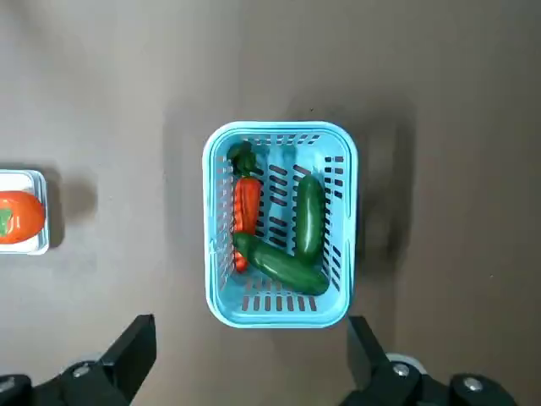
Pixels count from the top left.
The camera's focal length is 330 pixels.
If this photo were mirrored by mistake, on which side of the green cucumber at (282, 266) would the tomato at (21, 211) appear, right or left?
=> right
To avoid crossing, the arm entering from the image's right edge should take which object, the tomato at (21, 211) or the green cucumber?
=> the green cucumber
